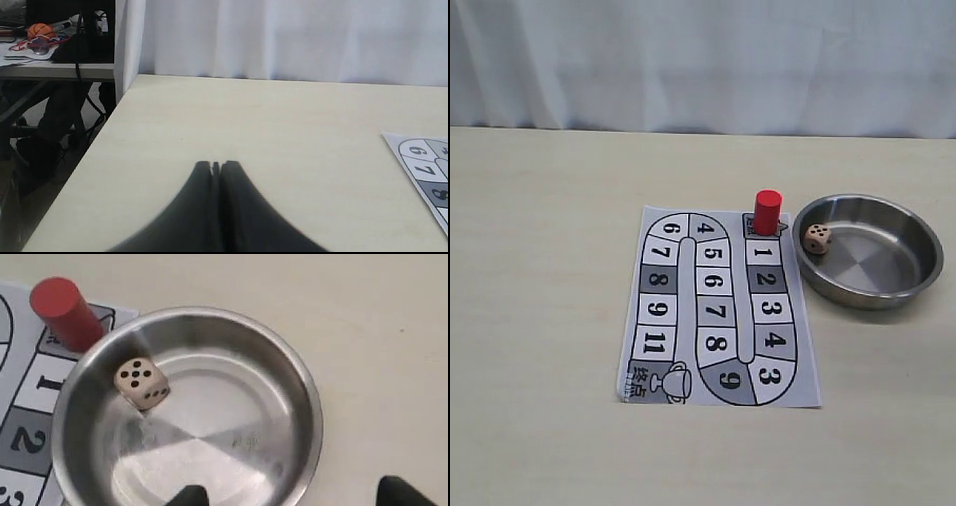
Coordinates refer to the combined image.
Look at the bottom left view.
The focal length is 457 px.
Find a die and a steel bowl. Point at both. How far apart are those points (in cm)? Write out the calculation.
Die: pixel (141, 382), depth: about 32.9 cm
Steel bowl: pixel (284, 379), depth: about 34.5 cm
Offset across the image: about 10.3 cm
Depth offset = 34.5 - 32.9 = 1.6 cm
Straight-line distance = sqrt(offset across the image^2 + depth offset^2) = sqrt(10.3^2 + 1.6^2) = 10.4 cm
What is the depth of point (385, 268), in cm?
41.5
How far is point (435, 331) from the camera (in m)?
0.393
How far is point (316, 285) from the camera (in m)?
0.404
